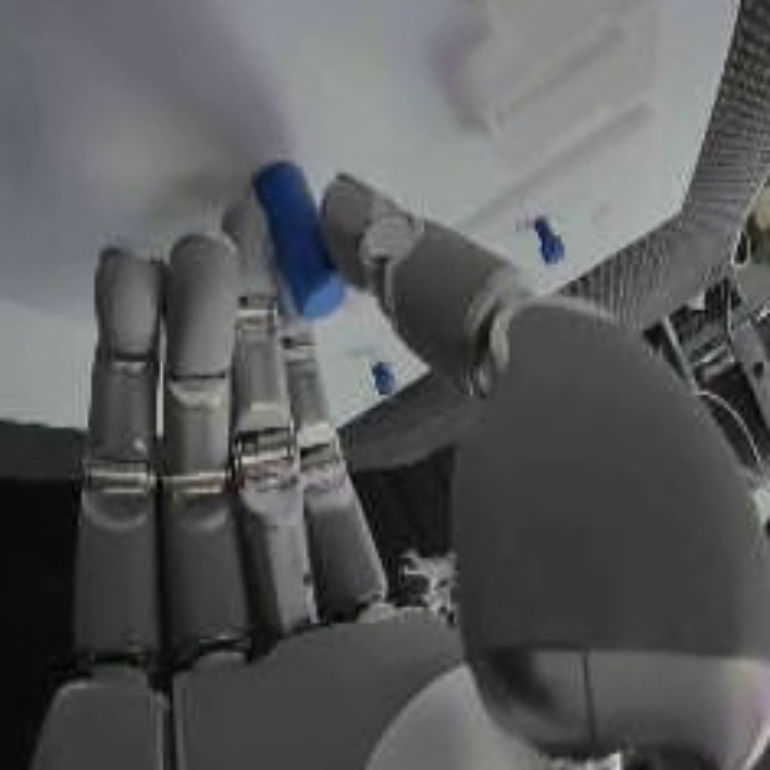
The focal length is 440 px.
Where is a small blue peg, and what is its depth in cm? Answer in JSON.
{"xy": [298, 236], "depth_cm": 12.0}
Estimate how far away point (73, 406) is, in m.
0.201
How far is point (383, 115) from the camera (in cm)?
13.9
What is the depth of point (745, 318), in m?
1.040
